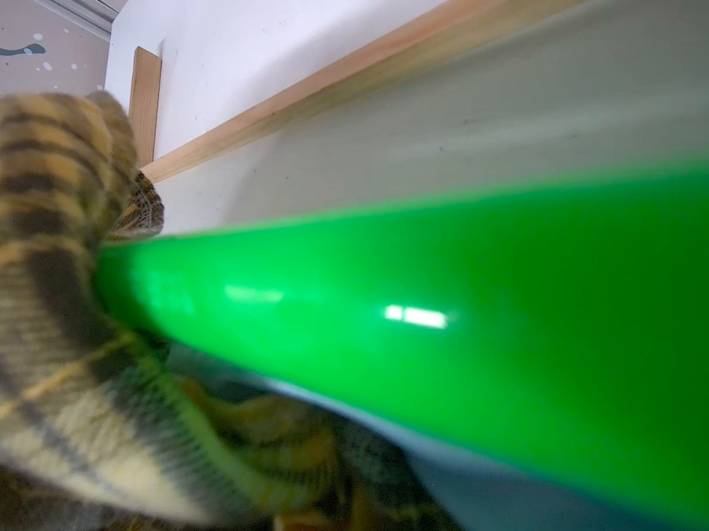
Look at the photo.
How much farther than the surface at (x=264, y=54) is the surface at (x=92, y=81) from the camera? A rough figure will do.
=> 33 cm
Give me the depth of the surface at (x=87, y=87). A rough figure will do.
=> 52 cm
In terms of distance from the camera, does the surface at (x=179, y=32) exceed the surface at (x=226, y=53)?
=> yes
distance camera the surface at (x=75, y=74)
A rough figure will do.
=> 51 cm
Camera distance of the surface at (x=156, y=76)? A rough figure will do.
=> 33 cm
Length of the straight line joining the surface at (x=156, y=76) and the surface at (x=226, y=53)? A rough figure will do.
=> 17 cm
